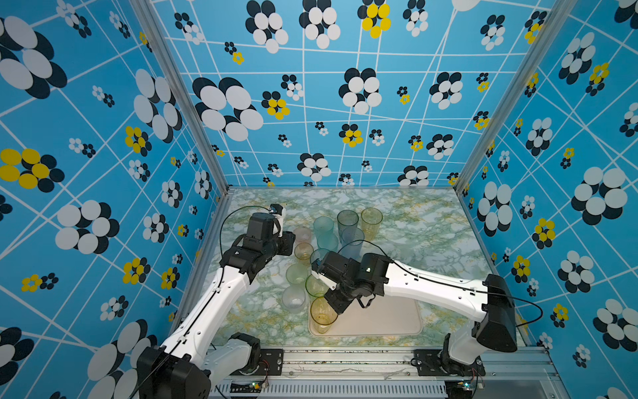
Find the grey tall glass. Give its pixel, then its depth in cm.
(351, 218), 94.7 cm
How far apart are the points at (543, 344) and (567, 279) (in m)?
0.239
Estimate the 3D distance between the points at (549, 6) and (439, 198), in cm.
72.3
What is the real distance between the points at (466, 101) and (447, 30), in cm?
26.7
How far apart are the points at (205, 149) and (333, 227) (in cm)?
65.0
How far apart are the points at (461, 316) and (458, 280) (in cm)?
49.3
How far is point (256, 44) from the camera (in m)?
0.794
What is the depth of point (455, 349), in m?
0.608
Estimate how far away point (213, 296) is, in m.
0.472
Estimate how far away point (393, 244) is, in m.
1.029
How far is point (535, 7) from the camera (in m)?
0.713
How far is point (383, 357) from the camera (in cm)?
77.2
